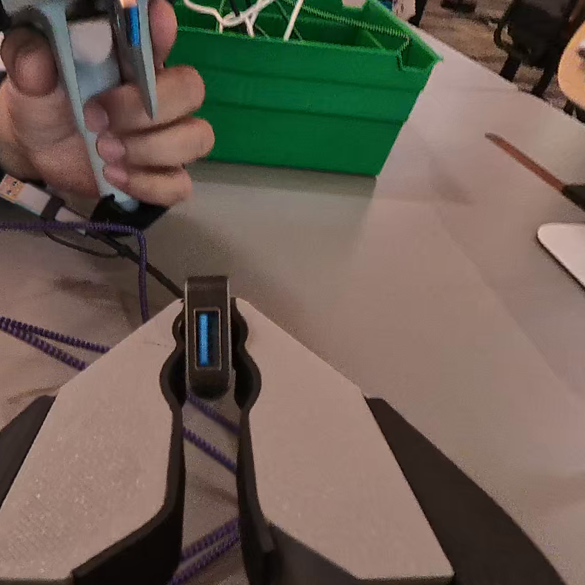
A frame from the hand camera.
1. I'd like the distance from the camera to point x=403, y=389. [cm]
About 27.6 centimetres
2. I'd like the distance from the camera to point x=65, y=371. [cm]
About 22.9 centimetres
3. I'd like the distance from the camera to point x=451, y=231. [cm]
About 43.1 centimetres
4. I'd like the distance from the camera to point x=380, y=214. [cm]
About 42.9 centimetres
5. I'd like the distance from the camera to point x=430, y=217. [cm]
About 44.3 centimetres
6. I'd like the distance from the camera to point x=374, y=66. [cm]
About 41.1 centimetres
